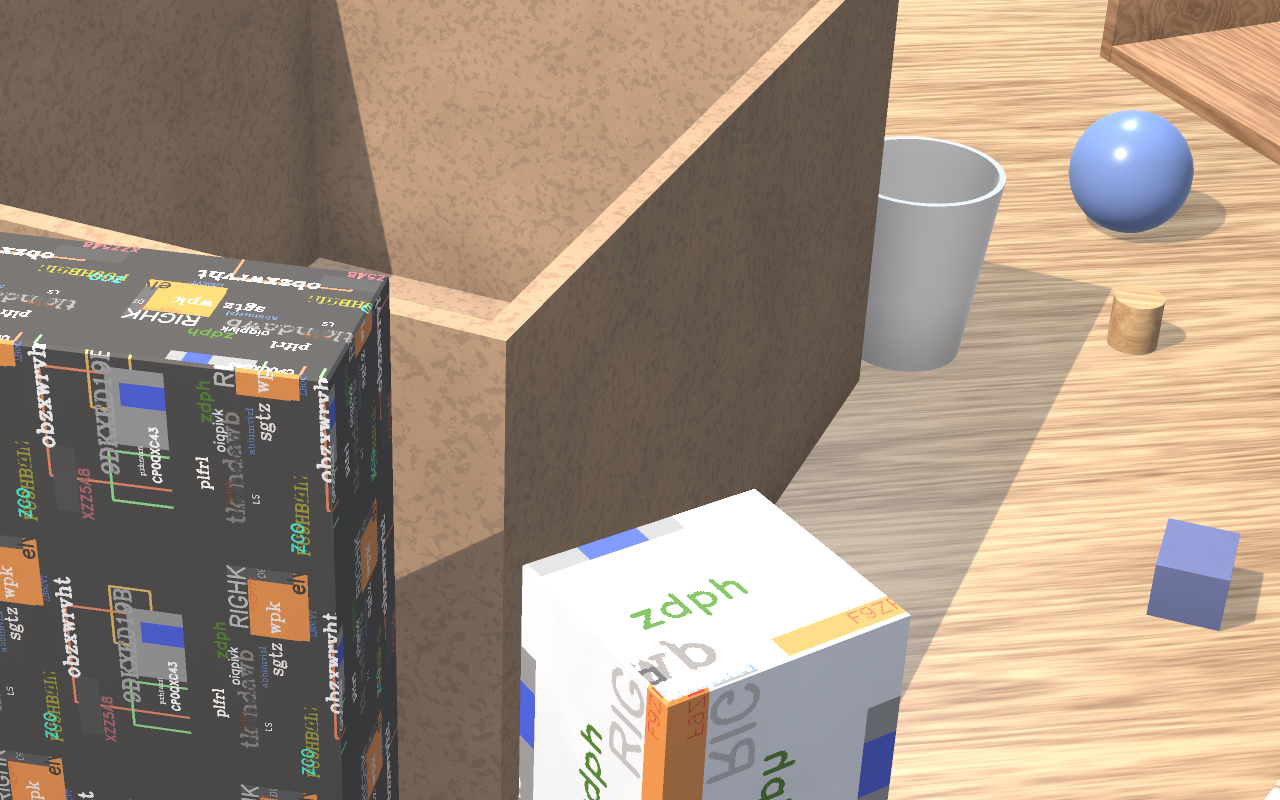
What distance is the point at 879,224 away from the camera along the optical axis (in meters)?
1.039

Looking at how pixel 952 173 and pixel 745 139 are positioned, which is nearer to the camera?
pixel 745 139

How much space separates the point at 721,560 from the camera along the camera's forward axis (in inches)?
21.44

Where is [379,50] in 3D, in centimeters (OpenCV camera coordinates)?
(-12.7, -17.0, 108.2)

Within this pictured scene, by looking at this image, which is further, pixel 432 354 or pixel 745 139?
pixel 745 139

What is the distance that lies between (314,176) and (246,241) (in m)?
0.067

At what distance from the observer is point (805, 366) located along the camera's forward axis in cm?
97.0

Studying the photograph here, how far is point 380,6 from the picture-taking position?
1070 mm

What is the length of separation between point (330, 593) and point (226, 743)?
0.211 feet

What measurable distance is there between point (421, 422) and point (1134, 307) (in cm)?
53.0

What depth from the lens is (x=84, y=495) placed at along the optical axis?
0.584 meters

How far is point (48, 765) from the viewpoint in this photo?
0.634 m

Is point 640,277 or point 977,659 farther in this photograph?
point 977,659

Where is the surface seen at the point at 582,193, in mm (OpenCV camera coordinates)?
(-28, -100, 1075)

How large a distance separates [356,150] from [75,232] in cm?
43.3

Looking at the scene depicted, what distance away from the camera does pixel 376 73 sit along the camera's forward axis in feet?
3.572

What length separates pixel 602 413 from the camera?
73.3 centimetres

